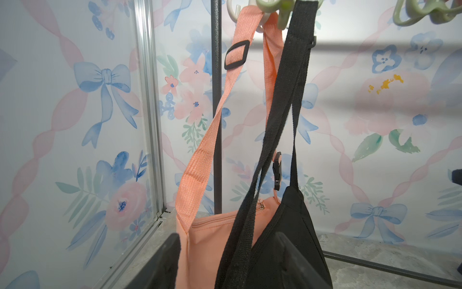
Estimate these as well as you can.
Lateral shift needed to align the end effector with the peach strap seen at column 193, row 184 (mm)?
Should be 44 mm left.
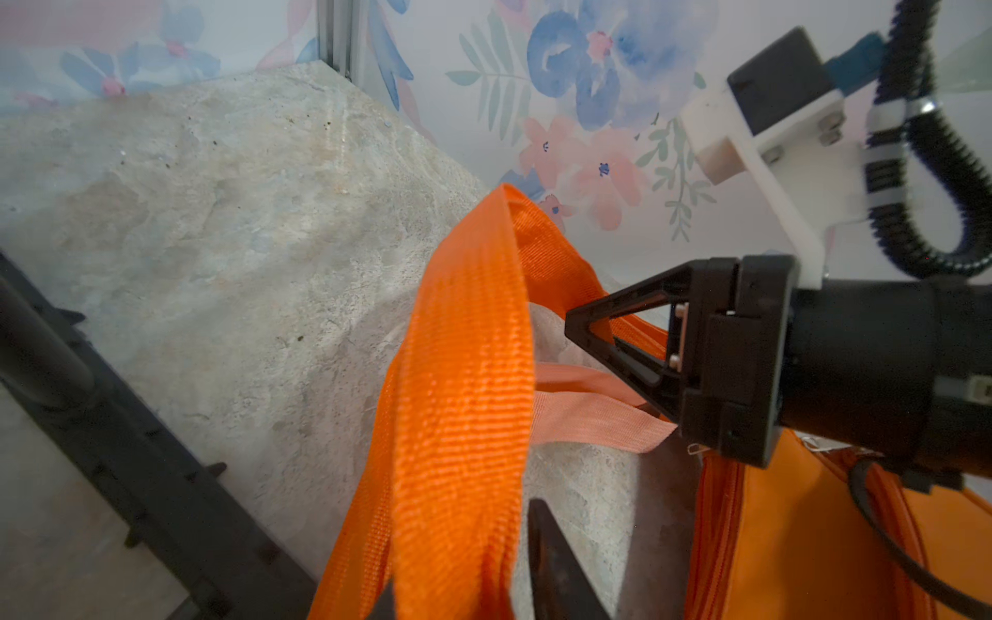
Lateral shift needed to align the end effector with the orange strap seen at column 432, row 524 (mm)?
Should be 10 mm left.
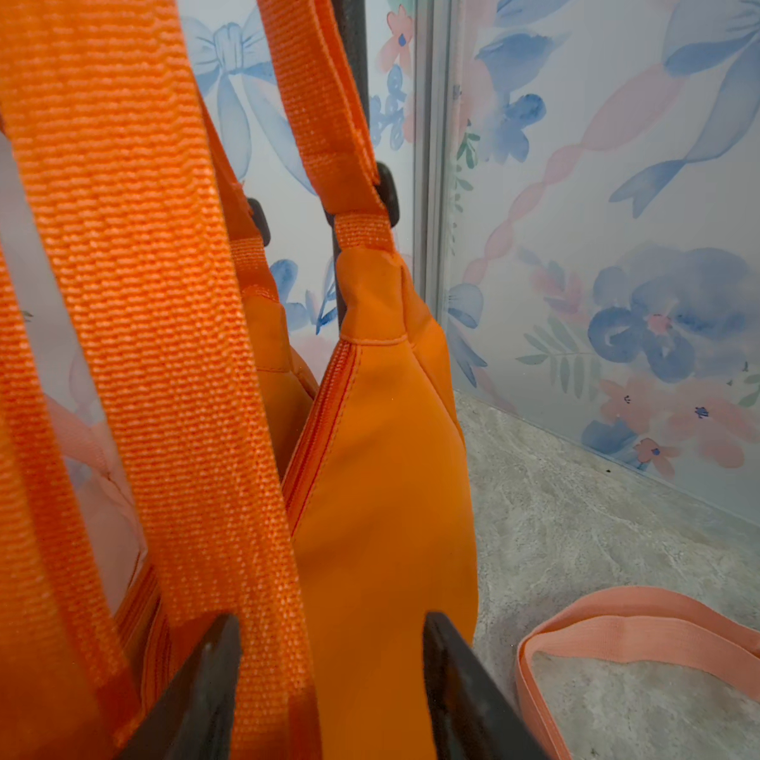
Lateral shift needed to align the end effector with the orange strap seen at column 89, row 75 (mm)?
Should be 38 mm left.
